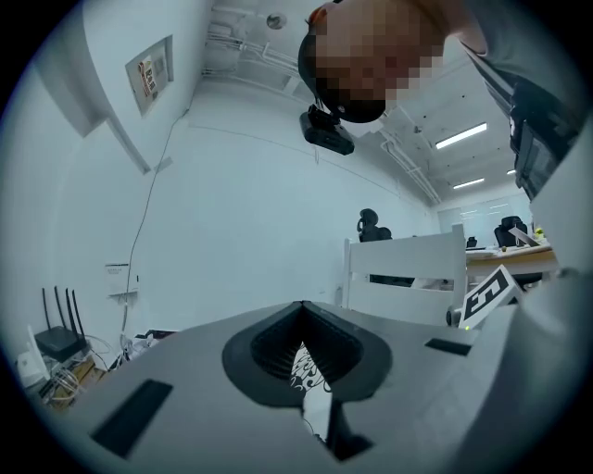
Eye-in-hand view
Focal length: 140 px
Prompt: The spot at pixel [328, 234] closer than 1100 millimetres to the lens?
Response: No.

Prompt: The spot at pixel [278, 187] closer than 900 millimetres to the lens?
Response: No.

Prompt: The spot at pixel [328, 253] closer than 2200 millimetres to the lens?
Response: Yes.

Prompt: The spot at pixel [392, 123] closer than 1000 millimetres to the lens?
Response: No.

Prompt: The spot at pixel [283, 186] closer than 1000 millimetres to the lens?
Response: No.

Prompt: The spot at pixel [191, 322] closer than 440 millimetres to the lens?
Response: No.

